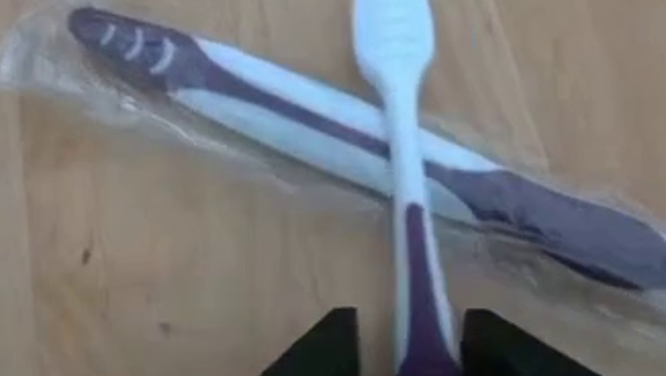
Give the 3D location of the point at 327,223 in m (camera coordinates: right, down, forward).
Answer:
(-0.001, 0.006, 0.110)

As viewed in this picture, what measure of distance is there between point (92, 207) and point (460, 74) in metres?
0.069

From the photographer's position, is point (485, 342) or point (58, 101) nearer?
point (485, 342)

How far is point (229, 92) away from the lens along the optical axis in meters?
0.110

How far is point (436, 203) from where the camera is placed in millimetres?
107

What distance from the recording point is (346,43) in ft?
0.404

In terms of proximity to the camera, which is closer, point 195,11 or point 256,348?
point 256,348

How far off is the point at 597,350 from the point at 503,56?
5.6 cm

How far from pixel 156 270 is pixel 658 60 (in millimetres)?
101

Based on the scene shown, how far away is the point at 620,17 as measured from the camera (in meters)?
0.128

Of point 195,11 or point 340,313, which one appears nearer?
point 340,313

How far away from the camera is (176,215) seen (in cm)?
11.0

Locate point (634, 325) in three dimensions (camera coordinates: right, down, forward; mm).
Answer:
(51, 23, 109)

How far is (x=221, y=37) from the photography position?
0.122m

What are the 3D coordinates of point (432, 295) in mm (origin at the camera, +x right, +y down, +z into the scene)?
(15, 16, 98)

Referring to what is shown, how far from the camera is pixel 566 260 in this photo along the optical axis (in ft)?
0.343

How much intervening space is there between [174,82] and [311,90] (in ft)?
0.075

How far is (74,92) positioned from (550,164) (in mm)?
86

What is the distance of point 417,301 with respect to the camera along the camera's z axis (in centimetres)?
9.8

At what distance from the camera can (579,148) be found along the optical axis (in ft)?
0.390

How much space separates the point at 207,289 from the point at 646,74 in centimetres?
9.1
